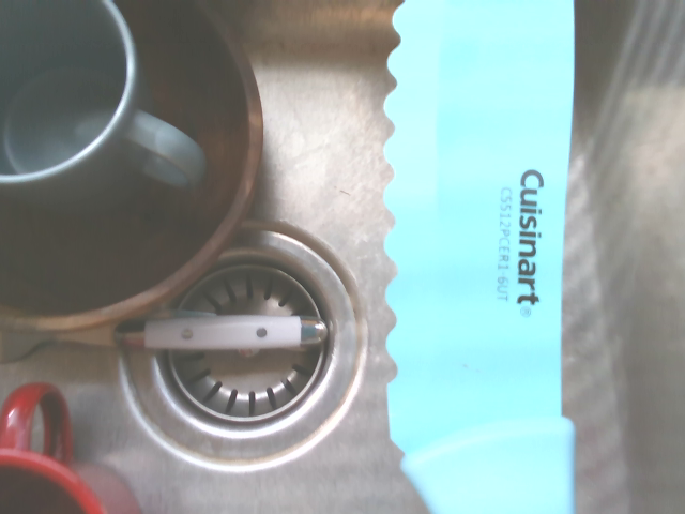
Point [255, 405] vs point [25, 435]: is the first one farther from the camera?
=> Yes.
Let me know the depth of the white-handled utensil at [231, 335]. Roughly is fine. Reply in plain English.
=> The white-handled utensil at [231, 335] is at a depth of 307mm.
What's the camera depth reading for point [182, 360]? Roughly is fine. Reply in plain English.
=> Point [182, 360] has a depth from the camera of 318mm.
